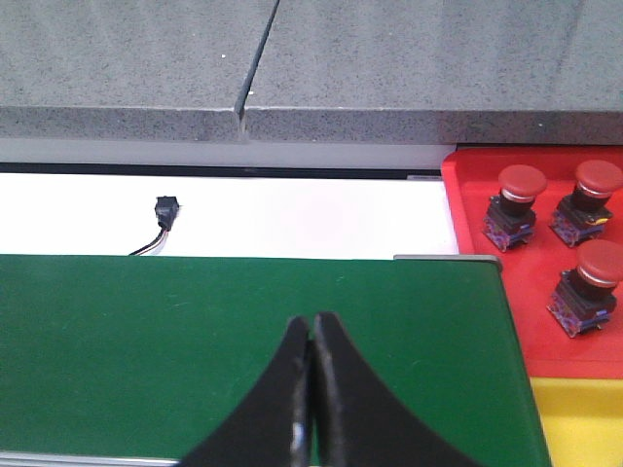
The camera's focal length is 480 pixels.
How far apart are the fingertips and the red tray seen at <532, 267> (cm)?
37.2 centimetres
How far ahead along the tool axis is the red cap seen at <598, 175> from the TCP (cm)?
29.3 centimetres
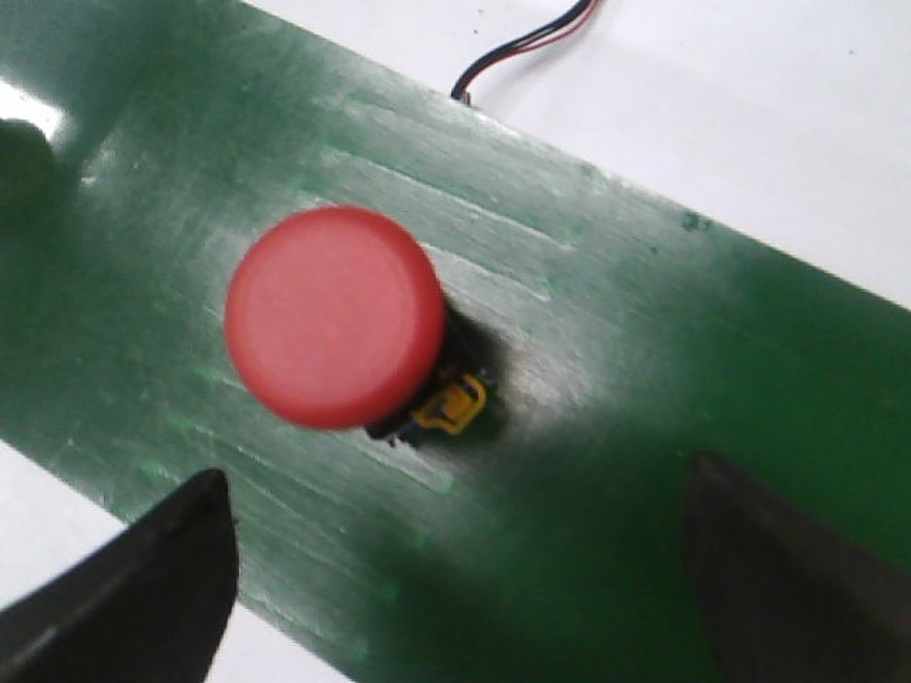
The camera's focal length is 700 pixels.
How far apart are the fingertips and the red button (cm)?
4.1 centimetres
